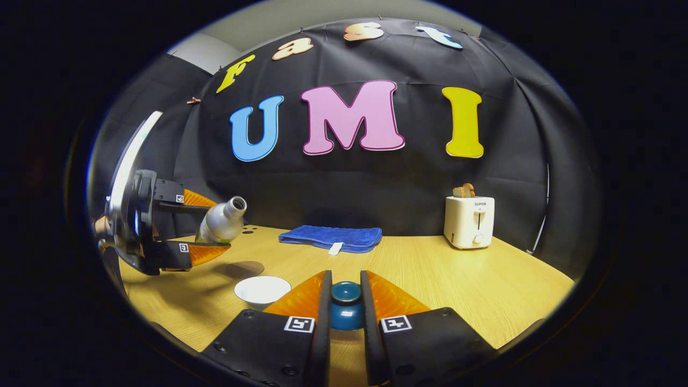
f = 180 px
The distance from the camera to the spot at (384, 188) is 24 inches.
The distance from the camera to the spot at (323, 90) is 22 inches.
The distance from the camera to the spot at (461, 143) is 18 inches.
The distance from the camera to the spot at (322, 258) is 18 inches.
